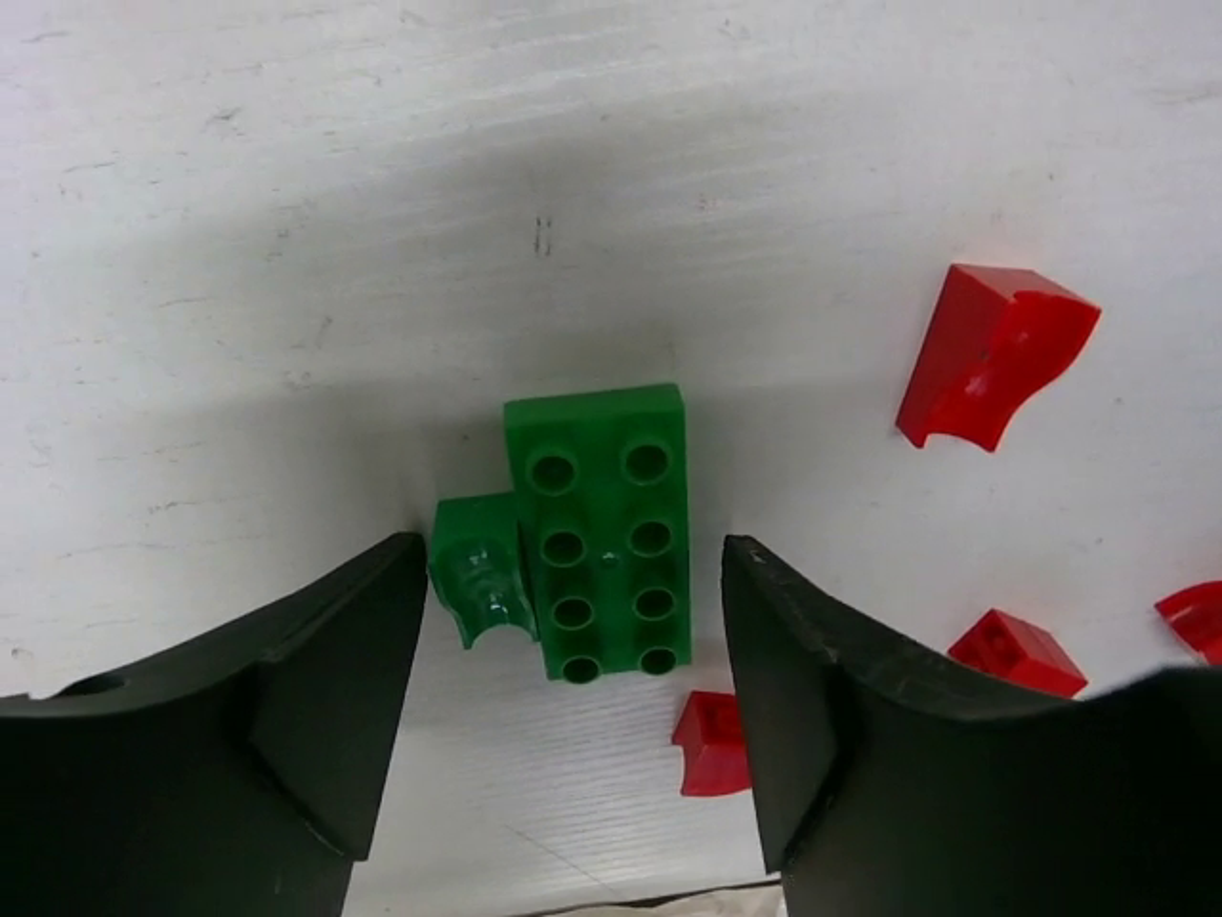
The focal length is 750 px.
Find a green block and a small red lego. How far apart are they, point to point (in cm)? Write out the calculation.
Green block: pixel (596, 459), depth ≈ 13.1 cm
Small red lego: pixel (1007, 648), depth ≈ 16.6 cm
Offset across the image ≈ 10.1 cm
Depth offset = 16.6 - 13.1 = 3.5 cm
Distance = sqrt(offset across the image^2 + depth offset^2) = sqrt(10.1^2 + 3.5^2) = 10.7 cm
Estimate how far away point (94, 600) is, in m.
0.15
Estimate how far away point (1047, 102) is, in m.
0.12
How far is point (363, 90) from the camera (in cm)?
10.7
